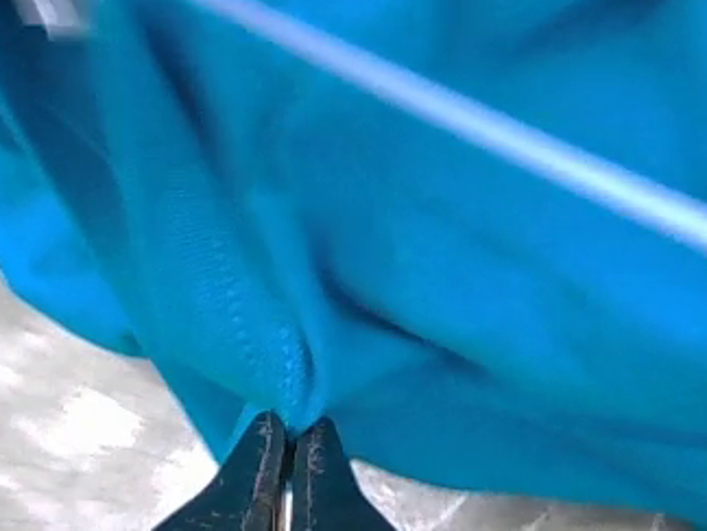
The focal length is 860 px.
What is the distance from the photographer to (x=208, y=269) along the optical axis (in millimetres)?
166

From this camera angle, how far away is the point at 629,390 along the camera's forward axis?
0.540 ft

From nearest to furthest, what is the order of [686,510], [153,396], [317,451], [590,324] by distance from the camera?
[317,451]
[590,324]
[686,510]
[153,396]

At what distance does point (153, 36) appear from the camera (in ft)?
0.580

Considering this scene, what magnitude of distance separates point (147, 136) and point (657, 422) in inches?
4.62

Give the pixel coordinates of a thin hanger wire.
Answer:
[483, 132]

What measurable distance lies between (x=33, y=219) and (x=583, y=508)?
6.23 inches

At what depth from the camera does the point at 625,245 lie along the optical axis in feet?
0.535

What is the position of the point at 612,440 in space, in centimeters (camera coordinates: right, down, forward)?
(5.5, 3.7, 18.0)

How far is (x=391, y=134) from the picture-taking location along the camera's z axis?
171 millimetres

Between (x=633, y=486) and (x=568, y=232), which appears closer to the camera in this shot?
(x=568, y=232)

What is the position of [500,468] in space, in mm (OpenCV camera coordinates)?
(33, 46, 192)

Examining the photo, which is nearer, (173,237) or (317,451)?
(317,451)

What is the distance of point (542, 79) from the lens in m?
0.171

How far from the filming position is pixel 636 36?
0.168 metres

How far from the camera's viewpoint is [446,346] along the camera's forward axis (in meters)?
0.171

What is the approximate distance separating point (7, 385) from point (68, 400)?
22 mm

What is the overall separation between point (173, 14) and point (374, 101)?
4.5 cm
